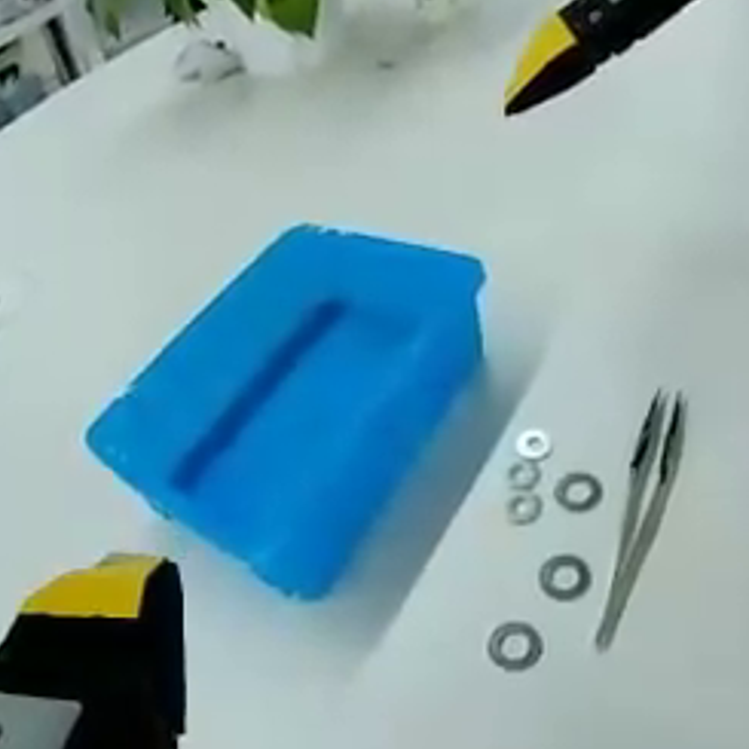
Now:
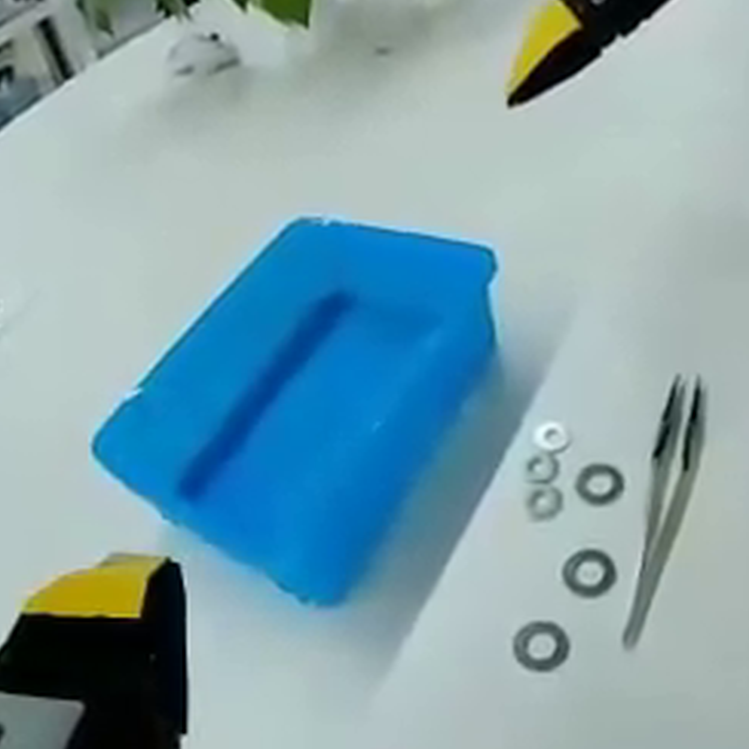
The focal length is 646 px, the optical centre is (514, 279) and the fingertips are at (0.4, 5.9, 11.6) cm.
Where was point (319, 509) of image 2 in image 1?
[307, 505]
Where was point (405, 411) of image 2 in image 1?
[392, 414]
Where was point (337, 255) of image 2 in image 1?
[333, 261]
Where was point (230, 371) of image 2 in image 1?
[225, 370]
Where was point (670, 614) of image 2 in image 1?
[643, 619]
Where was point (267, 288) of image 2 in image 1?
[263, 292]
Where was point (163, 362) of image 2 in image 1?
[158, 360]
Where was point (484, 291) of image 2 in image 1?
[472, 302]
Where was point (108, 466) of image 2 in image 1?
[101, 457]
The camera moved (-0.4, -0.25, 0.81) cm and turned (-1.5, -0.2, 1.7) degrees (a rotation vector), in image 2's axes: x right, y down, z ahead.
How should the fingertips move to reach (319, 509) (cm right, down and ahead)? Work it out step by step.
In image 1: (307, 505)
Lens distortion: too large to triangulate
Depth ≈ 19.7 cm
Right of the camera ≈ -6.4 cm
Down from the camera ≈ 7.6 cm
From the fingertips = (right, down, depth) - fingertips = (-6.4, 7.6, 19.7) - (0.4, 5.9, 11.6) = (-6.8, 1.7, 8.1) cm
Is that point where the fingertips would close? no
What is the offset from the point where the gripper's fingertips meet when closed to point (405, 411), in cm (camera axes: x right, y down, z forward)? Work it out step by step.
In image 1: (392, 414)
Lens distortion: too large to triangulate
Depth ≈ 24.2 cm
Right of the camera = (x - centre x) · depth / focal length = (405 - 514) · 24.2 / 646 = -4.1 cm
Down from the camera = (y - centre y) · depth / focal length = (411 - 279) · 24.2 / 646 = 4.9 cm
From the fingertips = (right, down, depth) - fingertips = (-4.1, 4.9, 24.2) - (0.4, 5.9, 11.6) = (-4.5, -1.0, 12.6) cm
Is that point where the fingertips would close? no
